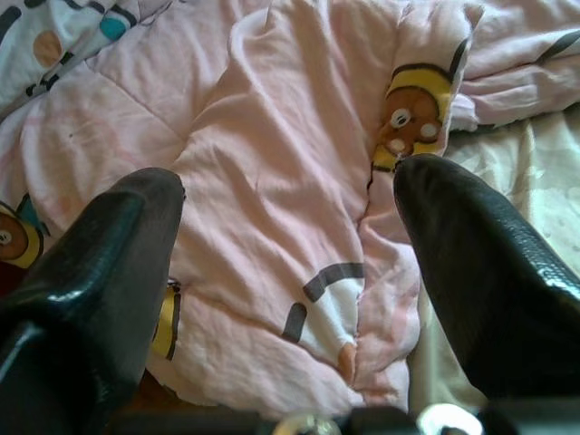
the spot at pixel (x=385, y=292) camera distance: 0.23 meters
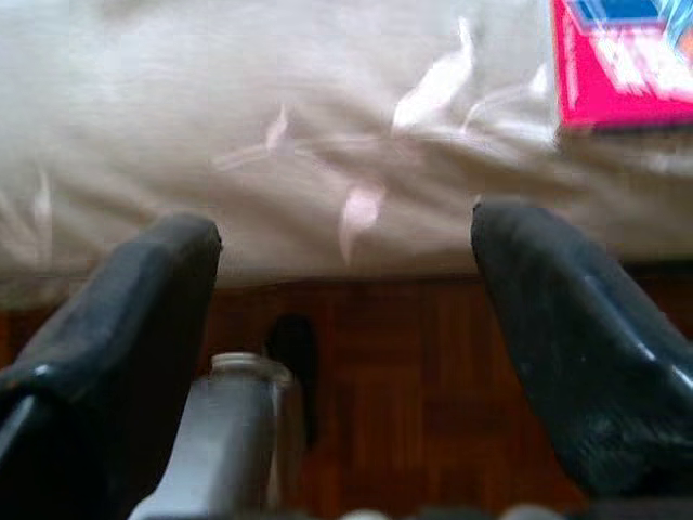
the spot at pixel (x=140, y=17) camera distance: 0.24 meters
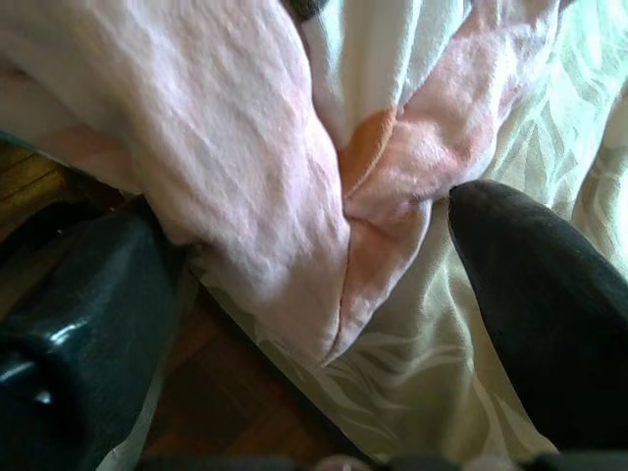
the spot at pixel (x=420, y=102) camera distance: 0.10 meters
